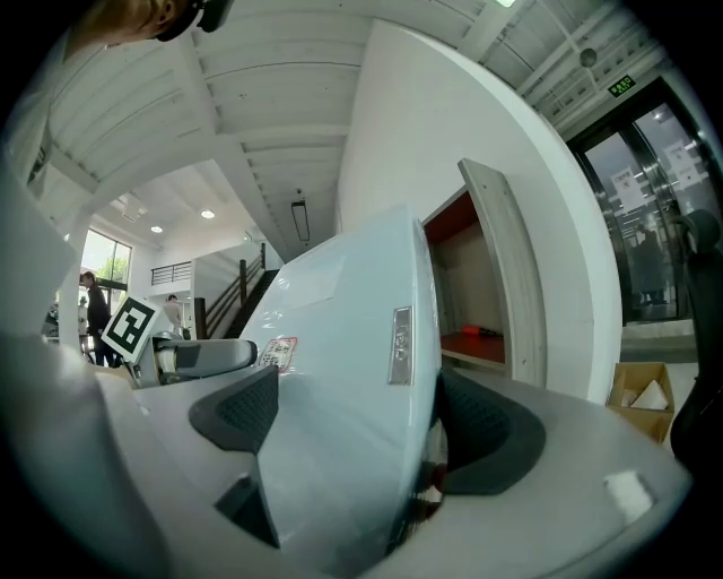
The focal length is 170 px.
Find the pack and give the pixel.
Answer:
(349,372)

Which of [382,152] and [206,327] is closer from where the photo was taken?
[382,152]

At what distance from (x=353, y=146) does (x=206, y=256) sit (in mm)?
3652

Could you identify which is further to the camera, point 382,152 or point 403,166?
point 382,152

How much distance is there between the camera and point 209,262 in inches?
117.08

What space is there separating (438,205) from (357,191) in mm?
1047

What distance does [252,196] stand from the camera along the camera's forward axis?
2.013 metres

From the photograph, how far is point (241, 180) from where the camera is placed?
65.07 inches

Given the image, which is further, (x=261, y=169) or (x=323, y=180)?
(x=323, y=180)

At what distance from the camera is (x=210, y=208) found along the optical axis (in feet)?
14.823

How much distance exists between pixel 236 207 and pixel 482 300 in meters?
7.096

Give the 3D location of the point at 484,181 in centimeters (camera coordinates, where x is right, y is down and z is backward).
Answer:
(20.5, -17.5, -22.2)

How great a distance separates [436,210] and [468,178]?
0.091 m

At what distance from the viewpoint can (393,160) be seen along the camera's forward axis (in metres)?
0.683

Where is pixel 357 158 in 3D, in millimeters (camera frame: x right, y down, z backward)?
(-32, -1046, -1210)

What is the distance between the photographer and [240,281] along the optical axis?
4.360 meters

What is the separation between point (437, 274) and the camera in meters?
0.459

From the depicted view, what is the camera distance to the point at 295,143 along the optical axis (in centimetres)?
149.3
